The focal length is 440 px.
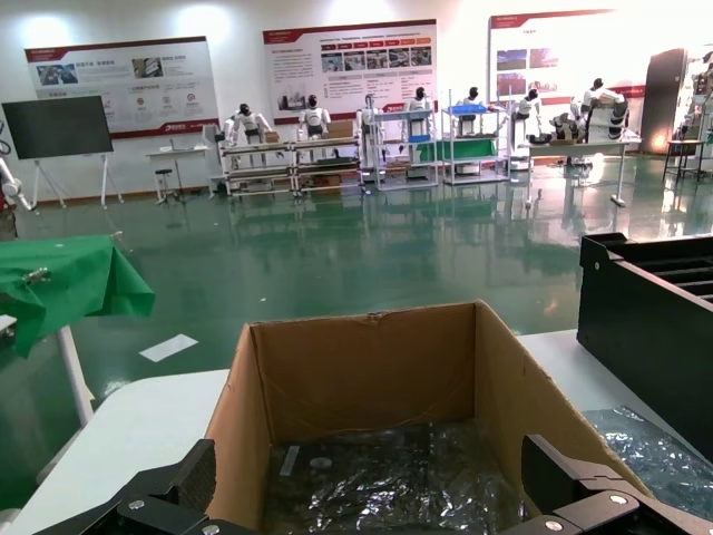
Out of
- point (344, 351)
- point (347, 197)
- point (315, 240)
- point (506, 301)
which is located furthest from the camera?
point (347, 197)

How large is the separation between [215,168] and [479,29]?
15.240 feet

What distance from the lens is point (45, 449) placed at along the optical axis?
1.821m

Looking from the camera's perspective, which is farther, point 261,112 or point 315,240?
point 261,112

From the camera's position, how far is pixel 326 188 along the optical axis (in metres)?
6.649

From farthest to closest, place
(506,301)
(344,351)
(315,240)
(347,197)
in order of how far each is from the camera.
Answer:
(347,197) → (315,240) → (506,301) → (344,351)

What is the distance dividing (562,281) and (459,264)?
0.754 meters

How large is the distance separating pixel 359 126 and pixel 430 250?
3.487m

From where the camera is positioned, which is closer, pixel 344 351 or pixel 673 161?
pixel 344 351

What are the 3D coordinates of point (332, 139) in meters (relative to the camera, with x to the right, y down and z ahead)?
(-0.306, -1.827, 6.362)

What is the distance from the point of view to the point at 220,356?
7.730ft

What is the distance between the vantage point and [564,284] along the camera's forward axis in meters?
2.882

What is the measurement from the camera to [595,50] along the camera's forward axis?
6497 millimetres

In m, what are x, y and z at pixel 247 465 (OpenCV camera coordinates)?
(-0.091, 0.172, 0.374)

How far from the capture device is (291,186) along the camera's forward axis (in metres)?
6.556

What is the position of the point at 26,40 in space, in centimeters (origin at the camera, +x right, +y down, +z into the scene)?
(-482.5, -331.3, 637.8)

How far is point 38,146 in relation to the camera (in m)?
6.403

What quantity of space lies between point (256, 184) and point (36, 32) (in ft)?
12.706

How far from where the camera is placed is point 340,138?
638.3cm

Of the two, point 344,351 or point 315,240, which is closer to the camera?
point 344,351

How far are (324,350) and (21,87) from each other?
327.84 inches

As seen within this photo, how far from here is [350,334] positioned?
1.457ft

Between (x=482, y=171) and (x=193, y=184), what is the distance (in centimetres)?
459.4
